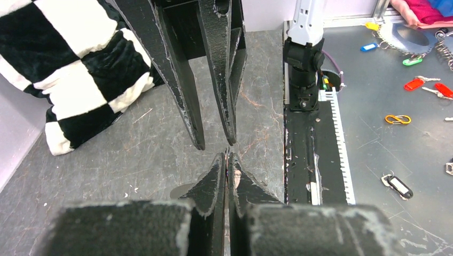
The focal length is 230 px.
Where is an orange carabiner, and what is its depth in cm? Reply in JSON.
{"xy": [398, 119], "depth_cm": 51.8}
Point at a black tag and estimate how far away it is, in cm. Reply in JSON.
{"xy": [398, 185], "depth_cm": 43.3}
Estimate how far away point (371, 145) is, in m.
0.495
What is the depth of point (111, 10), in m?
0.648
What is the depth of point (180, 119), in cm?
62.5
